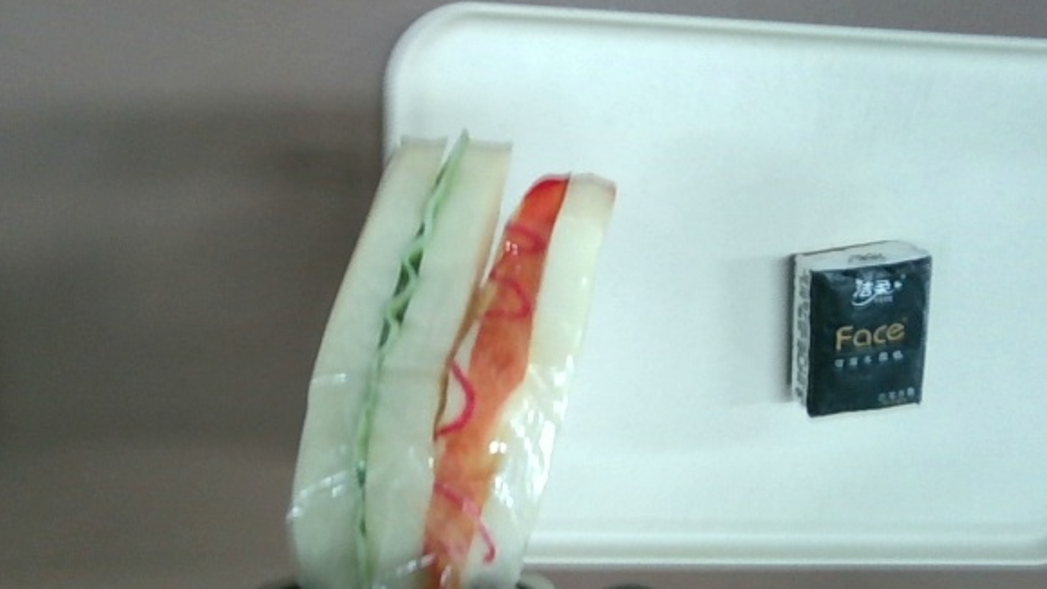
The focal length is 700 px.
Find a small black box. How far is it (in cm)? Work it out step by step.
Pixel: (859, 297)
Edge pixels: (859, 408), (862, 245)
Span in the image = sqrt((862 - 859)^2 + (408 - 245)^2) = 163 px
Real span: about 7.7 cm
Distance from the camera = focal length * real span / span in the image = 700 * 7.7 / 163 = 33.1 cm
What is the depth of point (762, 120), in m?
0.32
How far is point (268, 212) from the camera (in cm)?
31.3
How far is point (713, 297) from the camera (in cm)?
33.8
